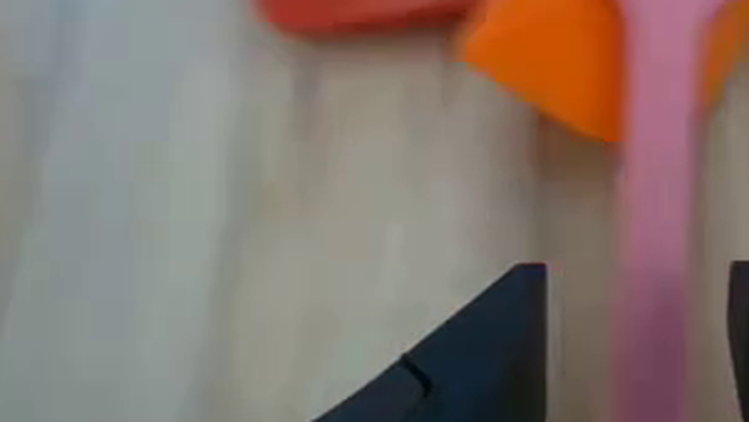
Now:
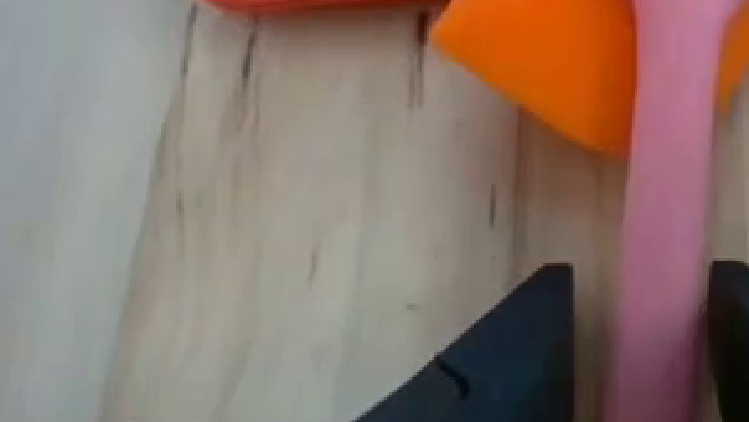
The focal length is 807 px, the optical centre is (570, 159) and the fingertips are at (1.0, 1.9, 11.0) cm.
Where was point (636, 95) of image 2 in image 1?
[629, 94]
